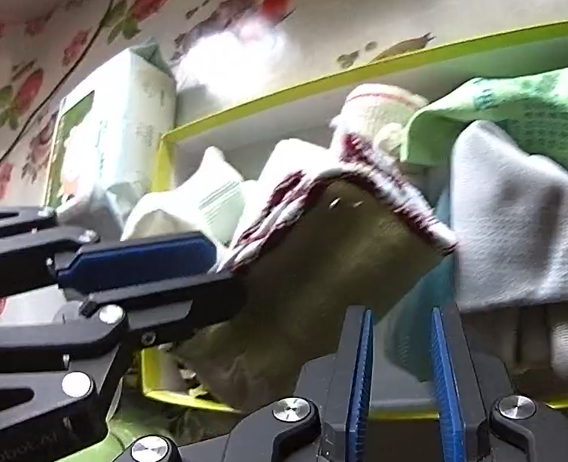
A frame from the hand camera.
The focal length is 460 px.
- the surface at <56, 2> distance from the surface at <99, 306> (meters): 0.635
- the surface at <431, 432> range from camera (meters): 0.184
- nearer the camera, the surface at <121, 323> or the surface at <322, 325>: surface at <121, 323>
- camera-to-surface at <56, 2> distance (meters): 0.571
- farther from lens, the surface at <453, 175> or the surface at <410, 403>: surface at <410, 403>
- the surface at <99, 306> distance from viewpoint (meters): 0.130
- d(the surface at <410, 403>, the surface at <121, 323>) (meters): 0.123
